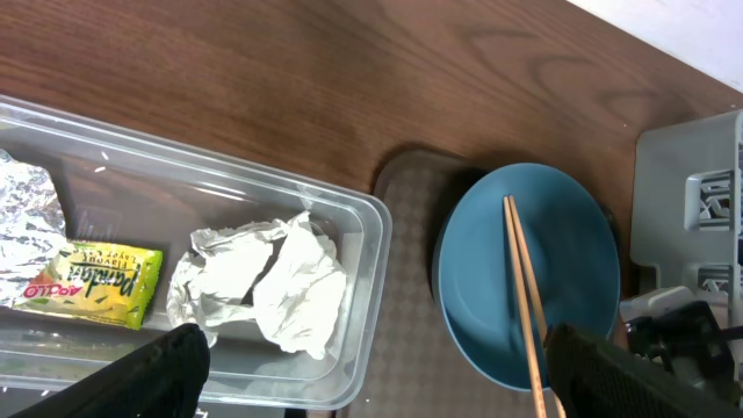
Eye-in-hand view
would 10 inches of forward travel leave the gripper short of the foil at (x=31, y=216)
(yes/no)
No
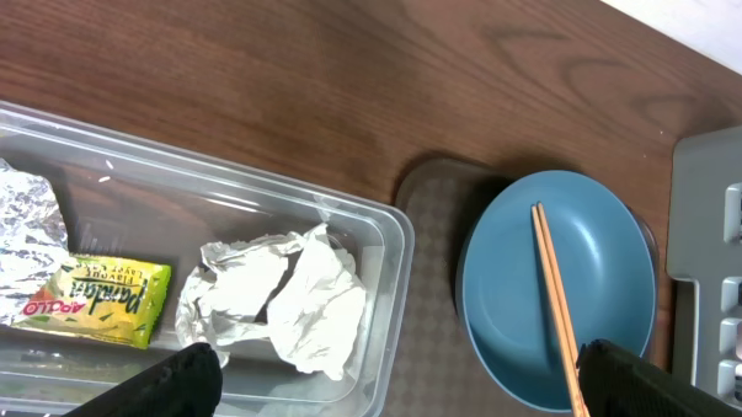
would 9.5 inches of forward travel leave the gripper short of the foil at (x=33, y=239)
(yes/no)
No
